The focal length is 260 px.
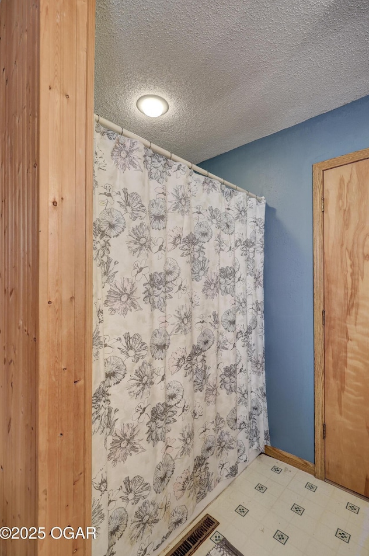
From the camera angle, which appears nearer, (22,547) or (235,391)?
(22,547)

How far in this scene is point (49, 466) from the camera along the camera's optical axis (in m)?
0.65

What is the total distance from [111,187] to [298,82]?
1.16 metres

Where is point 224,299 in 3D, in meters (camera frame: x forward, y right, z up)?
(1.65, 0.25, -0.14)

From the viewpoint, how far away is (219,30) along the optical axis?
43.3 inches

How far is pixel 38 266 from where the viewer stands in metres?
0.65

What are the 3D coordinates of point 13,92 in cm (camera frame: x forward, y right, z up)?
(86, -56, 61)

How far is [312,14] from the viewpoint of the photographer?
1.04m

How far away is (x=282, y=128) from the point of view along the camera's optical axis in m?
1.85

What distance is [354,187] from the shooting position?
158 cm

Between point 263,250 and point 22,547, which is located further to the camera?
point 263,250

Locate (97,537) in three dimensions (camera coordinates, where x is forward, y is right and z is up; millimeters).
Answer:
(1011, -335, -992)

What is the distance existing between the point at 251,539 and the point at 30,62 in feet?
7.02

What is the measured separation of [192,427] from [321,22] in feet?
6.40

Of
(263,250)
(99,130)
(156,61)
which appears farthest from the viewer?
(263,250)

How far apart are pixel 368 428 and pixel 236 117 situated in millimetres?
2066

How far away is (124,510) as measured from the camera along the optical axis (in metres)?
1.12

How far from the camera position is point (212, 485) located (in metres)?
1.57

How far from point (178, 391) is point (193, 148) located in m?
1.82

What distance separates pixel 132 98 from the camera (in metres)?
1.53

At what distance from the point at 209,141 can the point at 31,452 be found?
6.87 ft

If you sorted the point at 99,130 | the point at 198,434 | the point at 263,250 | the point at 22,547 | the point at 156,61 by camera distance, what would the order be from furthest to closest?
1. the point at 263,250
2. the point at 198,434
3. the point at 156,61
4. the point at 99,130
5. the point at 22,547
